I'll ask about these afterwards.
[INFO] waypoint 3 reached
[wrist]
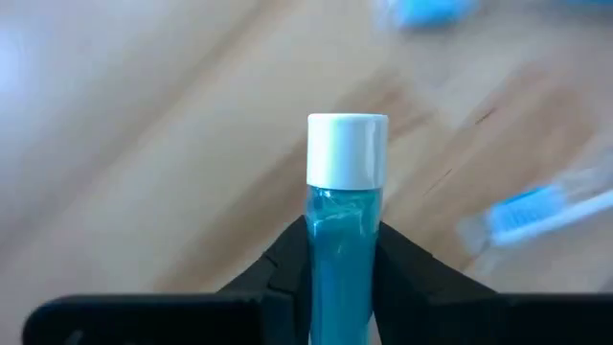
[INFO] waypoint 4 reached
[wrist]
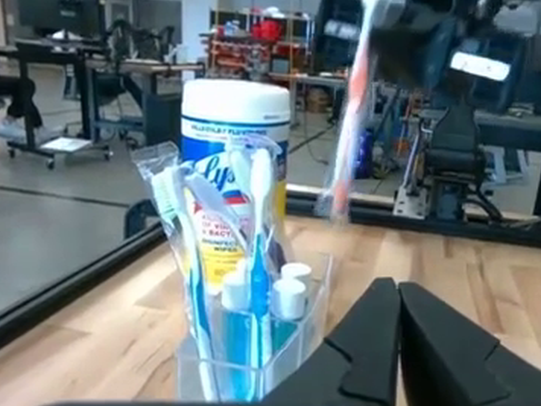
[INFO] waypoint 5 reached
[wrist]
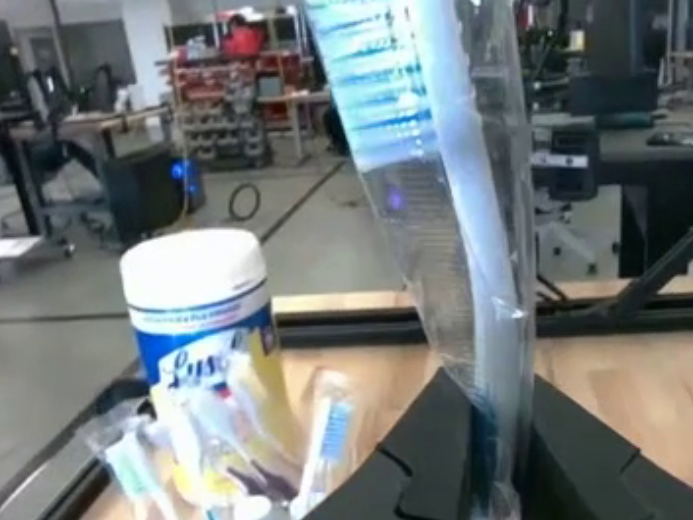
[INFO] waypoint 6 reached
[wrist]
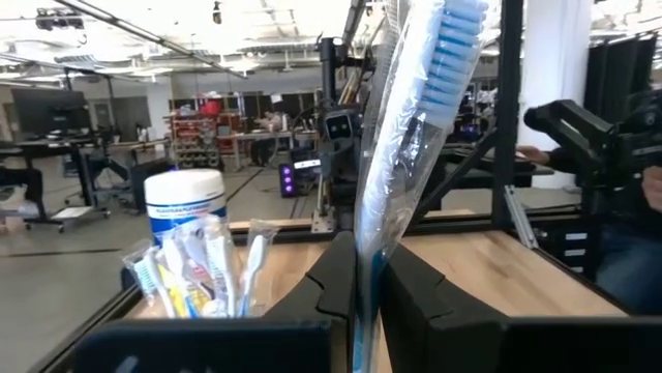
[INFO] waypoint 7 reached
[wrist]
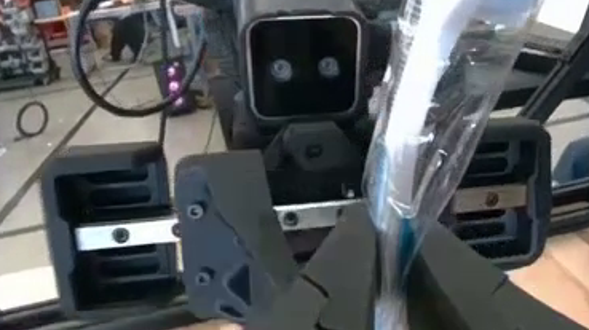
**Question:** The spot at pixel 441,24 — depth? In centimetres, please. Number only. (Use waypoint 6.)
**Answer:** 7

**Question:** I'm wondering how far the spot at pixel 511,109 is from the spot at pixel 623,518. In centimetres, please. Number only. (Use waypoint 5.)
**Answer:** 6

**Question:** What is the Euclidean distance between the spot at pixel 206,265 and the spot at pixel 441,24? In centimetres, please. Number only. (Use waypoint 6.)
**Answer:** 35

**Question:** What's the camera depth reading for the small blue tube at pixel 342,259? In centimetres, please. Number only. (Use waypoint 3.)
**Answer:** 8

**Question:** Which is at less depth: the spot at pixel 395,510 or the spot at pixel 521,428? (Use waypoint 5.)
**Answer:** spot at pixel 395,510

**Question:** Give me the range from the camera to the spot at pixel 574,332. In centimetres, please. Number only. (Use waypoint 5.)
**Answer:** 76

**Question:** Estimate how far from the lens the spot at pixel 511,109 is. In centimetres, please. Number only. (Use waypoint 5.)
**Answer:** 9

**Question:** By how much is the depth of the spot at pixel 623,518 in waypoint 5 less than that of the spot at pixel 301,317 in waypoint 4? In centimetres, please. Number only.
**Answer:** 28

